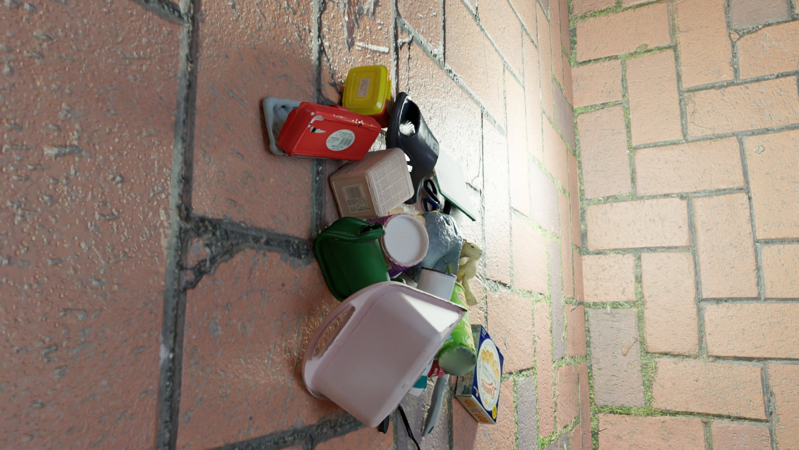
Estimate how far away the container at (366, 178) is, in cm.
92.5
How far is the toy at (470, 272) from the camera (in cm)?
132.1
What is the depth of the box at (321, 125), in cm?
83.9
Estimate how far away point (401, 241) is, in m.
0.86
